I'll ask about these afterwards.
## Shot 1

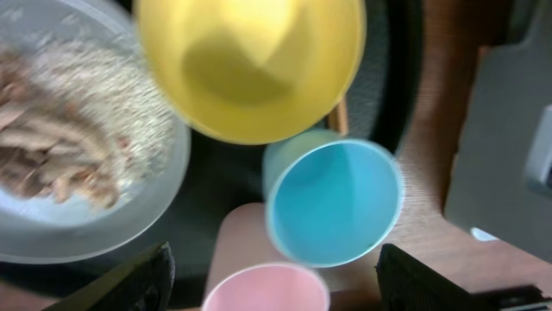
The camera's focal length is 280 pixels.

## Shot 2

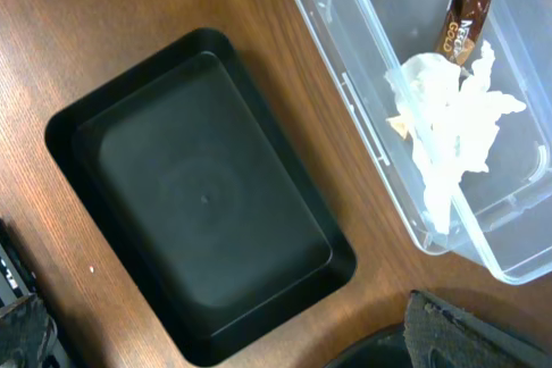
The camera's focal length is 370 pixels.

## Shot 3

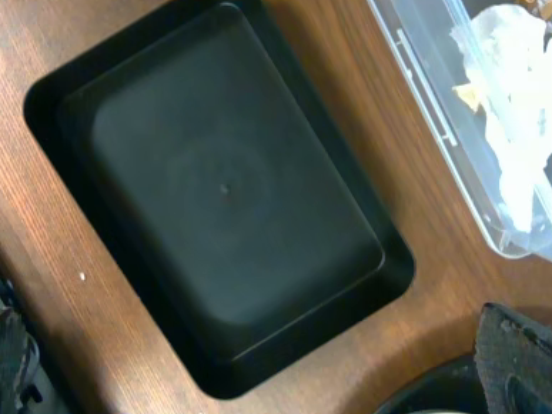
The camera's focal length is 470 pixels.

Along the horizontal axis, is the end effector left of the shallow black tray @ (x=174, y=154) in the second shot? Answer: no
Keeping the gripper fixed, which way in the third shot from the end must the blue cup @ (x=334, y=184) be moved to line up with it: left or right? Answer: left
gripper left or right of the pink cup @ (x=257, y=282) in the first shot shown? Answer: right
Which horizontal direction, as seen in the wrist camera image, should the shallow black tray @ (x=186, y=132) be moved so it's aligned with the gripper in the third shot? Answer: right
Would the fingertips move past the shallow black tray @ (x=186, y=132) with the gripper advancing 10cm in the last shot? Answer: no
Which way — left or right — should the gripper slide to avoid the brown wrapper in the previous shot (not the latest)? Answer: left
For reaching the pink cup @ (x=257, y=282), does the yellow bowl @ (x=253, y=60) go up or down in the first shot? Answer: down
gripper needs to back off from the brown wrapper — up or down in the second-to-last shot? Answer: down
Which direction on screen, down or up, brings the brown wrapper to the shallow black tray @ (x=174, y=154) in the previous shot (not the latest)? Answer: down
